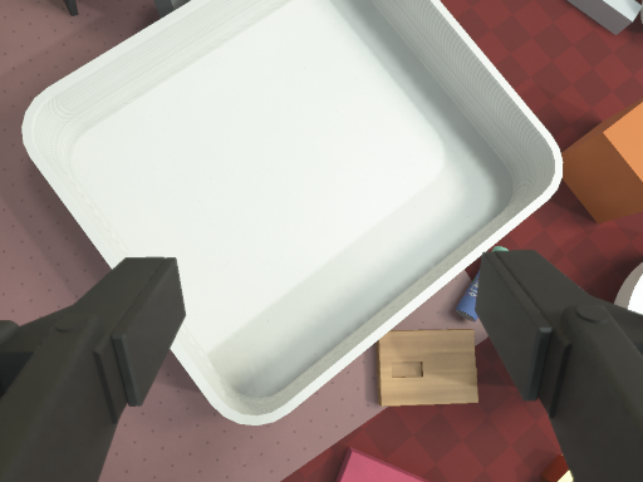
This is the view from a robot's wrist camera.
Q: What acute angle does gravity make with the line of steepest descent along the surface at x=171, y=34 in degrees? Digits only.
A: 0
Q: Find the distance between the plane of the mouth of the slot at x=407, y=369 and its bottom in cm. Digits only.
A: 0.3
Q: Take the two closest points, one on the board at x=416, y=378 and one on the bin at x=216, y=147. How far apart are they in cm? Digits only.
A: 0.4
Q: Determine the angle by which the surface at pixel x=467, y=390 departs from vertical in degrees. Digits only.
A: 90
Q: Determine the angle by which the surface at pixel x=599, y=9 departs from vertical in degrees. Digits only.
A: 0
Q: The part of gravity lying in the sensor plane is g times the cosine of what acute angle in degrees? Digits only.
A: 80
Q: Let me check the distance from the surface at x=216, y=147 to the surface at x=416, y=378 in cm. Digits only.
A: 19.2
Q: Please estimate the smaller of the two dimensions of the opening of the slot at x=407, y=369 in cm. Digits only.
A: 0.9
